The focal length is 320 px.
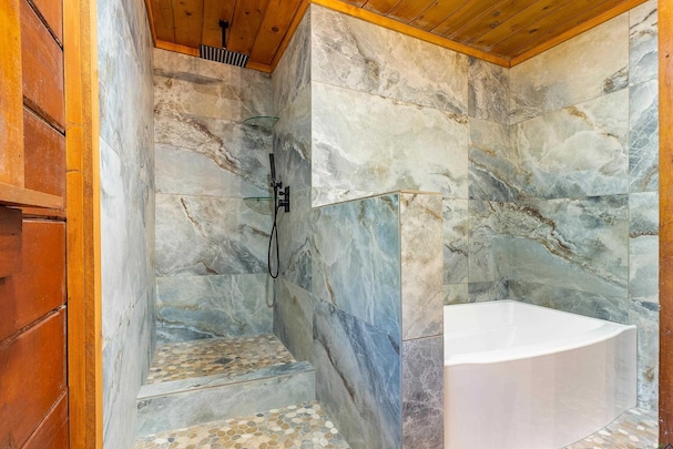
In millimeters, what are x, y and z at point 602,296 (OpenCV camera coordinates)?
(1587, 430, 1898)

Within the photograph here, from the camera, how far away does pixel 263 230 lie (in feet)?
8.55

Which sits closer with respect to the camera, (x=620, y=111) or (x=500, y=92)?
(x=620, y=111)

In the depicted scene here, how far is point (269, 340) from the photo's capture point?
2418 millimetres

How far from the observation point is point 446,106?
7.37 feet

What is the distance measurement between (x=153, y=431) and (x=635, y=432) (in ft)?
7.52

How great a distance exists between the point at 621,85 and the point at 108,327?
2.68 meters

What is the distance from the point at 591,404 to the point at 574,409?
0.46ft

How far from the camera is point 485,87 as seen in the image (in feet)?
7.83

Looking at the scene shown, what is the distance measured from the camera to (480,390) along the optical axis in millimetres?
1258

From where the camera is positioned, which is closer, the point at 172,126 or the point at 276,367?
the point at 276,367

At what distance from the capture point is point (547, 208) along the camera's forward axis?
2.23 metres

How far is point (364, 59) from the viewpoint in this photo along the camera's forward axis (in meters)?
1.97

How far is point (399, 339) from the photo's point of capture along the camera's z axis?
1.11 metres

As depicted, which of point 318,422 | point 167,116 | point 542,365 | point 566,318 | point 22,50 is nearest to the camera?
point 22,50

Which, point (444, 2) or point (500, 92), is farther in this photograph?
point (500, 92)

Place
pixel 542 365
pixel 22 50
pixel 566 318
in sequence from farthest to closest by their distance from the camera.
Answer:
1. pixel 566 318
2. pixel 542 365
3. pixel 22 50

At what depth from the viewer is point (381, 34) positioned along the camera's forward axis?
2.02 meters

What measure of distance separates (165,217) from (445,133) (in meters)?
2.07

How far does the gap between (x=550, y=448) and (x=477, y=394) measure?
1.67ft

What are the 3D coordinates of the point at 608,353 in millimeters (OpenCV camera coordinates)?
(1380, 653, 1614)

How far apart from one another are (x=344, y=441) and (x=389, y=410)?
1.54ft

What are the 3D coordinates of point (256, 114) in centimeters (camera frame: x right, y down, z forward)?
(-63, -87, 257)
